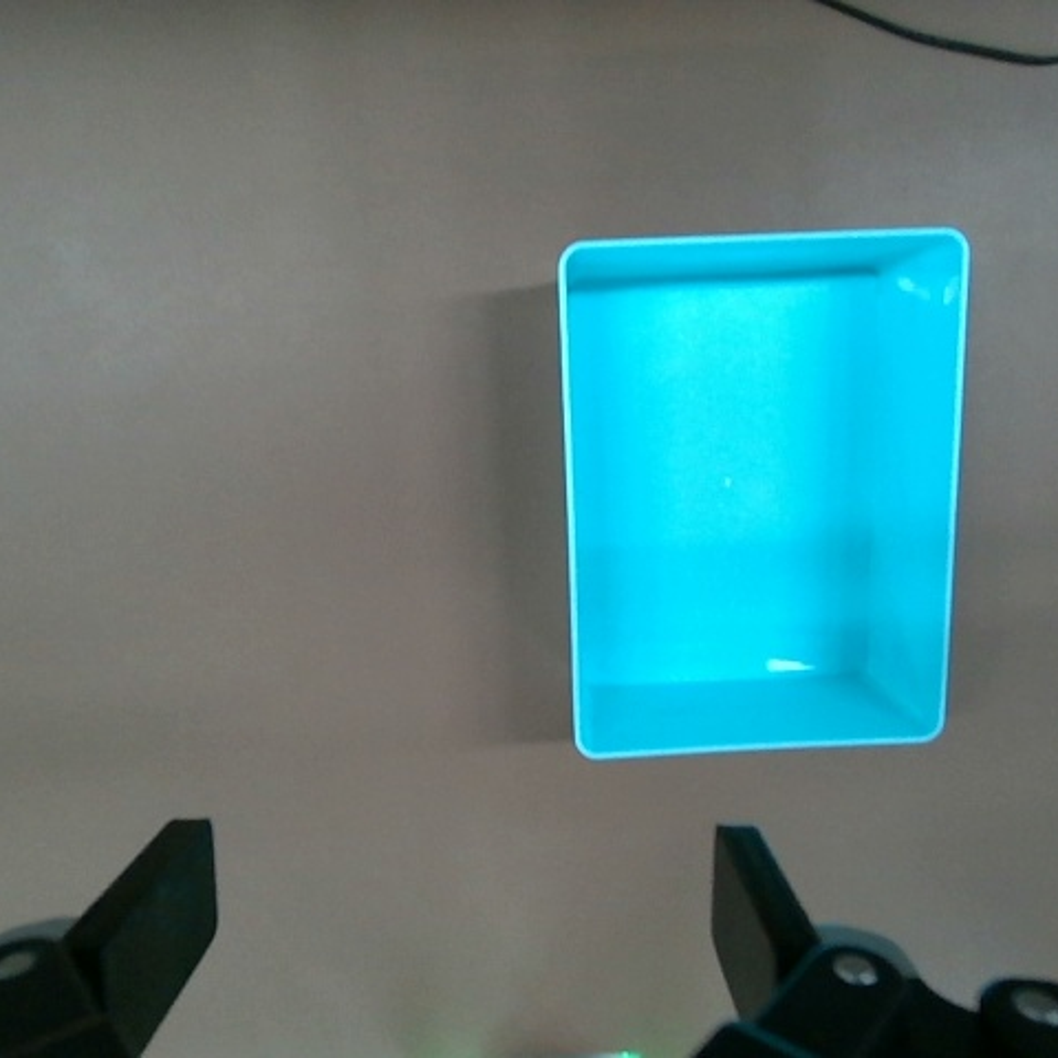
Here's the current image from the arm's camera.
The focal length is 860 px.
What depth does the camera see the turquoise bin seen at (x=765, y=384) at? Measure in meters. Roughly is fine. 0.60 meters
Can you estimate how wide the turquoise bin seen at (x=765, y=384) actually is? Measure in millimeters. 252 millimeters
